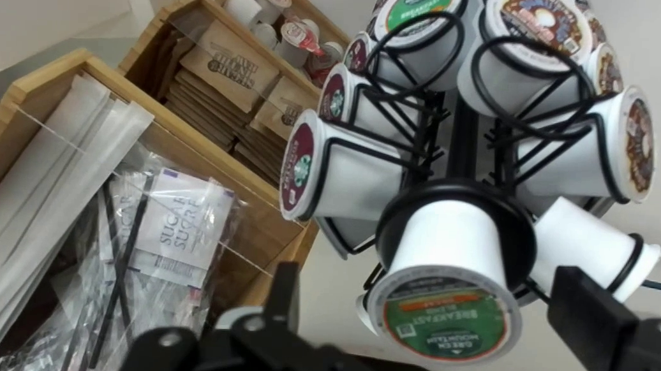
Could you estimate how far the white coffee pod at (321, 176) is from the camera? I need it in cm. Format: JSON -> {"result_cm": 19.6}
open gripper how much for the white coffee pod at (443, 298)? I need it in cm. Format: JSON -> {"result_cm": 4.8}
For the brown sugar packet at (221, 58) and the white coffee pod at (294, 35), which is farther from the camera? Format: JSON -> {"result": "white coffee pod"}
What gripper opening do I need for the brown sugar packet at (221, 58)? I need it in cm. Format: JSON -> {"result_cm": 6.1}
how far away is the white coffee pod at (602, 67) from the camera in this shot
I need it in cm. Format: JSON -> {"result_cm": 23.2}
